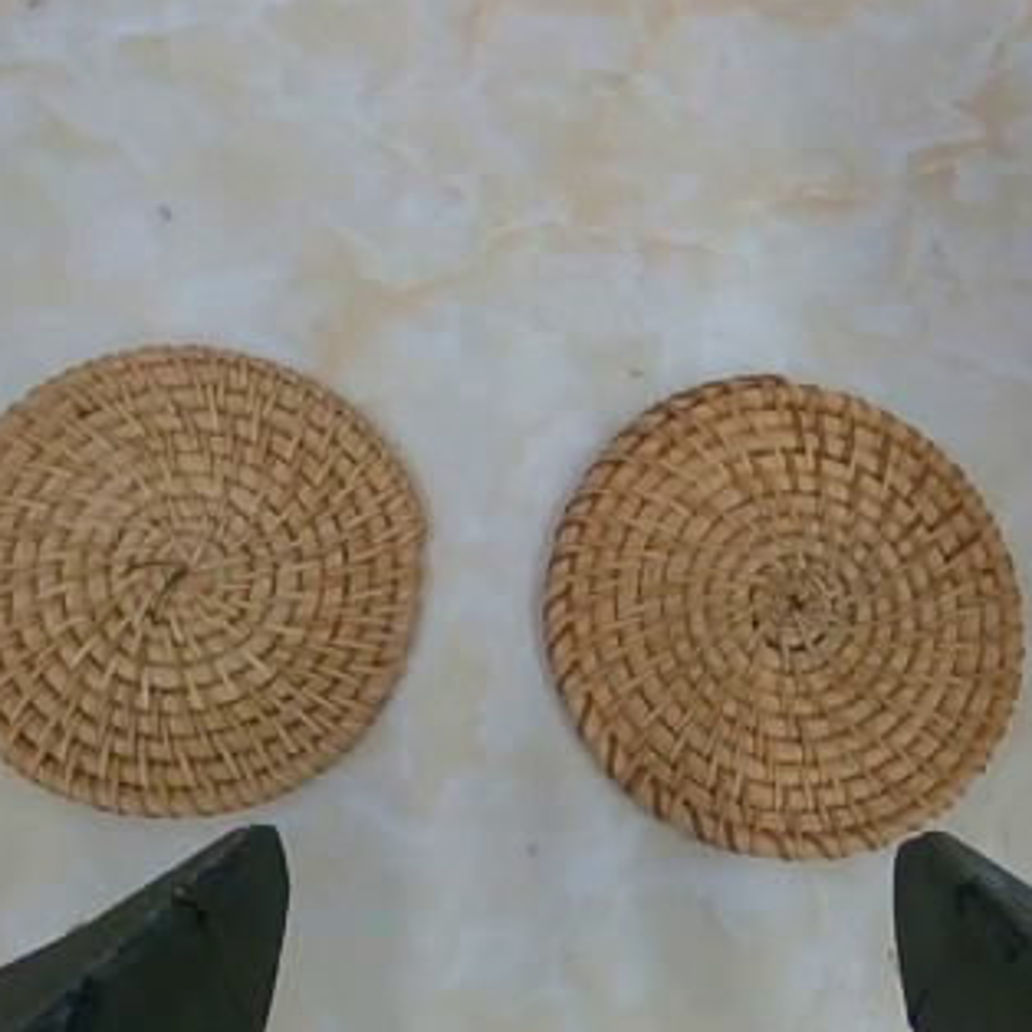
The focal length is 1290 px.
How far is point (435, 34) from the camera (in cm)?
30.0
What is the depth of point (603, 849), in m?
0.268
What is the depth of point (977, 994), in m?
0.118
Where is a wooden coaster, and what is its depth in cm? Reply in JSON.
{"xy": [780, 593], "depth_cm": 28.0}
